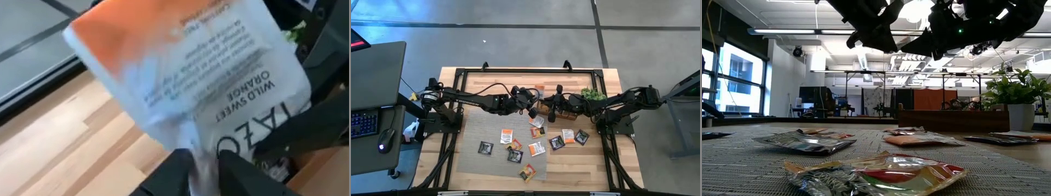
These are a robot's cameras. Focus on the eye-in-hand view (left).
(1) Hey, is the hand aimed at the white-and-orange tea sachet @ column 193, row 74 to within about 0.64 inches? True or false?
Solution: False.
